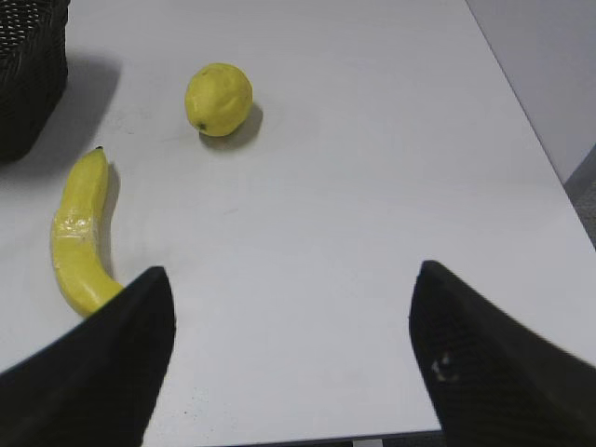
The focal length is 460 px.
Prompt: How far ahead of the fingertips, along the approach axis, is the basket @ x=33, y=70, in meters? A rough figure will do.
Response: 0.32 m

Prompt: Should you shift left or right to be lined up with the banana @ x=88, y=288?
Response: left

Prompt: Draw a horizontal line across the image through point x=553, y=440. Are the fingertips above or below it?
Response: above

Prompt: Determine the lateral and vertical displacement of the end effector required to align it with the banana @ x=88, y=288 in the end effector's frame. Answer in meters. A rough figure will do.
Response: 0.14 m to the left, 0.11 m down

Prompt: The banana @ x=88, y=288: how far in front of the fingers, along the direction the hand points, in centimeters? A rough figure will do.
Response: 17 cm

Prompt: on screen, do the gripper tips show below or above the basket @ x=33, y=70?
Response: below

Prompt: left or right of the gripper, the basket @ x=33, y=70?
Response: left

